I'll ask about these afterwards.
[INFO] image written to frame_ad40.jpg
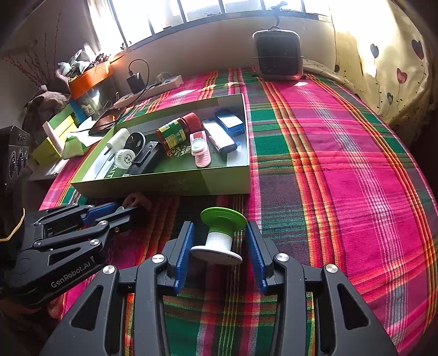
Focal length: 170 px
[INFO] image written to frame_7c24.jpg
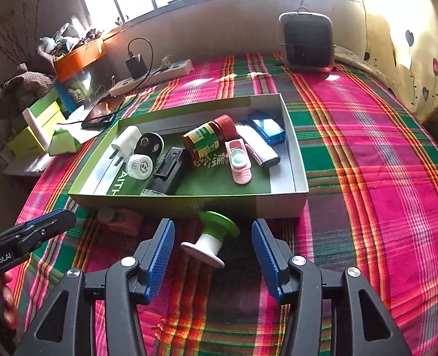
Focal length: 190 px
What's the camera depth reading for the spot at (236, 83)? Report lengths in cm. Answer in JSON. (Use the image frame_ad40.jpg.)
{"estimate_cm": 35.4}
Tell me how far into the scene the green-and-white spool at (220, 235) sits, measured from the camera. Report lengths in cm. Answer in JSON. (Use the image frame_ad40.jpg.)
{"estimate_cm": 10.4}
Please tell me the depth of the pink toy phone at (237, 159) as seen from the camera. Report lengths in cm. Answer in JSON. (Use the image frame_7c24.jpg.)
{"estimate_cm": 17.1}
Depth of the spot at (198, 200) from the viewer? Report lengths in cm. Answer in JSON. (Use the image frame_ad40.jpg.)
{"estimate_cm": 15.8}
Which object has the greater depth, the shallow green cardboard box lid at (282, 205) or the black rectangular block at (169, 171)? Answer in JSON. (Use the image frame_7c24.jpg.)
{"estimate": "black rectangular block"}
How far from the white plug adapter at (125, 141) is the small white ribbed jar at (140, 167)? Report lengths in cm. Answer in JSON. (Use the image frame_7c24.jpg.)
{"estimate_cm": 5.6}
